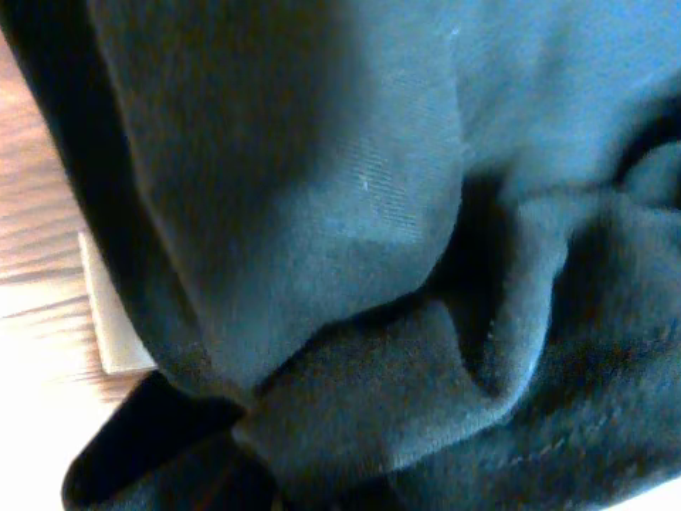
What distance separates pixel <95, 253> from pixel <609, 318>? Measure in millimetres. About 158 mm.
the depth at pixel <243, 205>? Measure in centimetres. About 9.1 cm.
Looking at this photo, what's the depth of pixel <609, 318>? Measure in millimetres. About 138 mm.
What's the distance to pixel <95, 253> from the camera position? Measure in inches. About 5.6 in.
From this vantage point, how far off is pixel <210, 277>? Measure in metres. About 0.089 m.
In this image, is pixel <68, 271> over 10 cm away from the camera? Yes.
